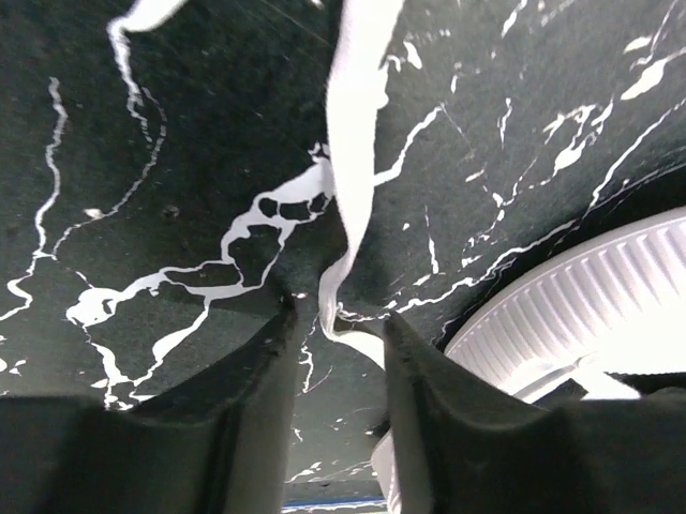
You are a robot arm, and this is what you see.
Query: What's the depth of point (x=39, y=211) in this frame?
Result: ~0.099m
Query: closest to cam between point (x=631, y=74) and point (x=17, y=338)?
Result: Point (x=631, y=74)
Query: Between point (x=347, y=190) and point (x=274, y=48), which is nearer the lens?
Result: Point (x=274, y=48)
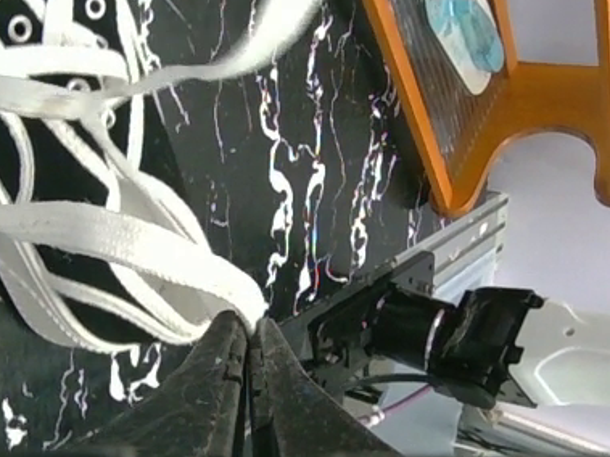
Query: What's the depth of point (x=134, y=324) in this frame?
Result: ~0.282m
Query: closest to cam between point (x=494, y=218) and point (x=81, y=148)?
Result: Point (x=81, y=148)
Query: Between point (x=491, y=258) and point (x=163, y=174), which is nearer the lens?
Result: Point (x=163, y=174)
